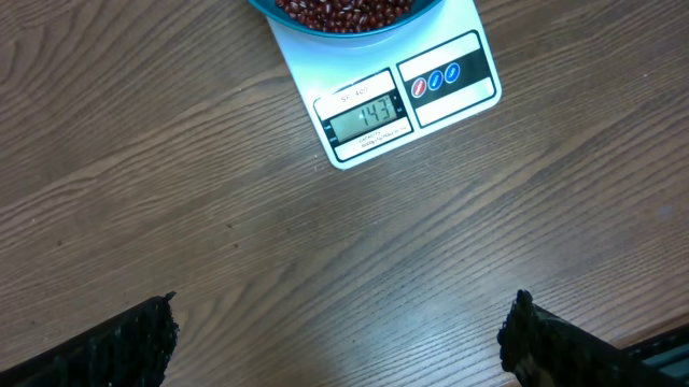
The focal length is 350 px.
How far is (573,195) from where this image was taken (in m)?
0.308

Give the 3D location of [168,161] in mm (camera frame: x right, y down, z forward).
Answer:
(-161, -30, 316)

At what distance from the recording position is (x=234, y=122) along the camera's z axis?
309 mm

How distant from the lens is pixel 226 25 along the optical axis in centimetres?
29.9

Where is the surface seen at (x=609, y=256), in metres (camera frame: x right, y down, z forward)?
(0.239, 0.056, 0.313)

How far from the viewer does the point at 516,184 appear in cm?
30.8

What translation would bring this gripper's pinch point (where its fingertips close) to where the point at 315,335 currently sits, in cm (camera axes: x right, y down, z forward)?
(-2.7, 10.1, 23.7)

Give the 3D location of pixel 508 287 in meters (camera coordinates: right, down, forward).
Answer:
(0.150, 0.086, 0.320)

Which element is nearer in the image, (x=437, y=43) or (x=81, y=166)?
(x=437, y=43)

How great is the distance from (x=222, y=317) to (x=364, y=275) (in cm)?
14.2

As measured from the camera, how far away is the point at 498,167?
30.7 cm

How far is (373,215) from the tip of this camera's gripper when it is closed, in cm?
22.3

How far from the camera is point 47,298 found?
337 mm

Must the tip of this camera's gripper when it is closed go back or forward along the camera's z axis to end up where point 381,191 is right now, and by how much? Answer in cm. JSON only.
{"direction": "forward", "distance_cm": 21.8}

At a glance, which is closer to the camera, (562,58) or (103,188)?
(562,58)

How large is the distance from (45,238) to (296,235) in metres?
0.241

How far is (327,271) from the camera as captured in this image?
1.063 feet

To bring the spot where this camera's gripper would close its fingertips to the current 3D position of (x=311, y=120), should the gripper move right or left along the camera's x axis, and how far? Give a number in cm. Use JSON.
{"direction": "left", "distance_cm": 2.9}

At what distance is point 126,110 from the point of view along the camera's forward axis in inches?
12.25

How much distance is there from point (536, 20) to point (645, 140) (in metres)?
0.140

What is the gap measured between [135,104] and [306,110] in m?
0.154

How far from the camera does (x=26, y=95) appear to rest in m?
0.312

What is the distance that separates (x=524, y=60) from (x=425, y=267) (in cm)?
19.9

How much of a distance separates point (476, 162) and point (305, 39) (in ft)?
0.584

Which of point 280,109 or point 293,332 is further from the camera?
point 293,332
